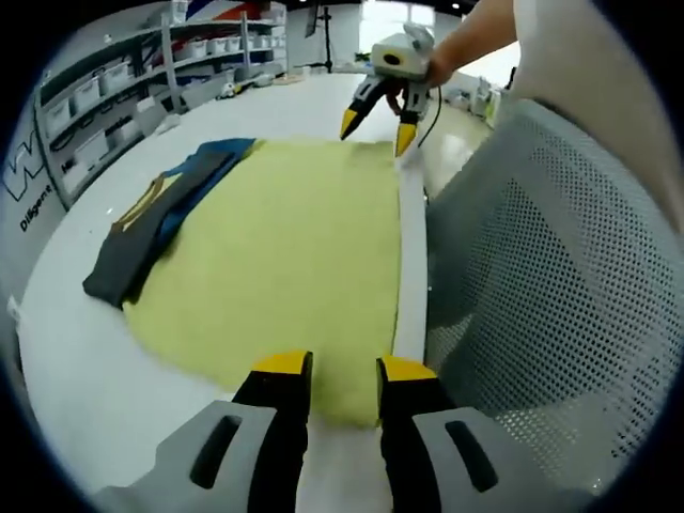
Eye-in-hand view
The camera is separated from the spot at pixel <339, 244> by 8 in.
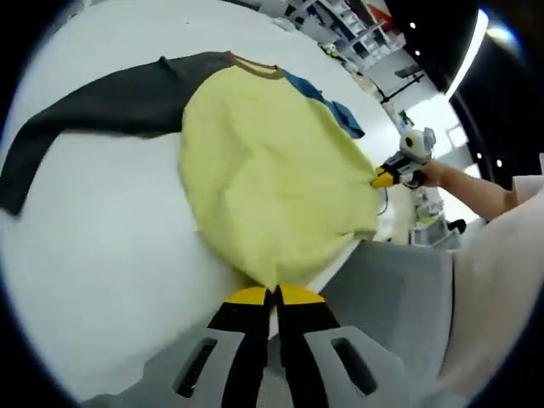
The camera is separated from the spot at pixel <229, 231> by 5 in.
